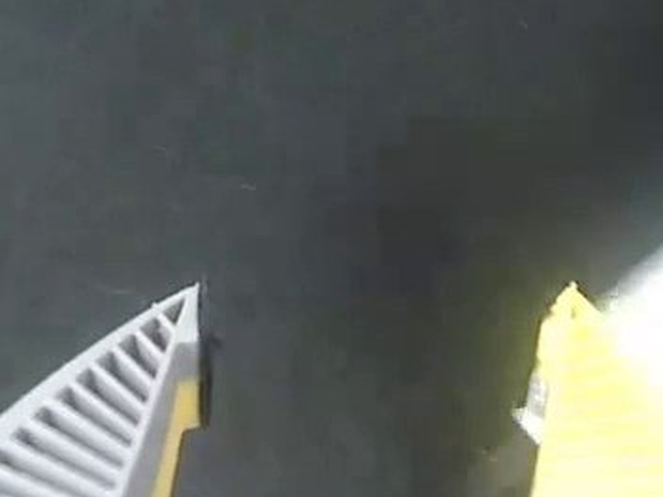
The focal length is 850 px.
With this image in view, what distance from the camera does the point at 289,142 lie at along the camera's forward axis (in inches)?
7.12

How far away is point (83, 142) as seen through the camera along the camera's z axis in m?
0.183

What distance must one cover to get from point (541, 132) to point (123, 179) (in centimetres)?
8.9

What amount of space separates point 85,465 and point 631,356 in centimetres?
7.1

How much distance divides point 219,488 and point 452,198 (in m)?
0.074

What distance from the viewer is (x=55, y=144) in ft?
0.602

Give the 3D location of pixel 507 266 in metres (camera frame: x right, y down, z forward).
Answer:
(0.035, 0.003, 0.174)

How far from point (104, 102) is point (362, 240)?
0.064 m

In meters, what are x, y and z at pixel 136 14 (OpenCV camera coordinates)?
(-0.044, -0.052, 0.188)

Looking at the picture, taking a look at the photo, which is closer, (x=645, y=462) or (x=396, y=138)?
(x=645, y=462)

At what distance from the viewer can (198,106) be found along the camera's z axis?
18.3cm

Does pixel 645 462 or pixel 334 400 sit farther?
pixel 334 400

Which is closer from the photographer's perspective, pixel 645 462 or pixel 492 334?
pixel 645 462

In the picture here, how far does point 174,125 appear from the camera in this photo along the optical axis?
0.183 m

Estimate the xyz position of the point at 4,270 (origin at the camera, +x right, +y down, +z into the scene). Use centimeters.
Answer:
(-6.9, 0.5, 18.0)

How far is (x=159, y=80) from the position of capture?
185mm

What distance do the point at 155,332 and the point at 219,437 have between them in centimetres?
6.1

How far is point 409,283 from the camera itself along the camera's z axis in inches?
6.88

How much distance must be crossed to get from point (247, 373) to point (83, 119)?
0.066 metres

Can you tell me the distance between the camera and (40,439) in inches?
3.69

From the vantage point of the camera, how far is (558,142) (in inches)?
6.97
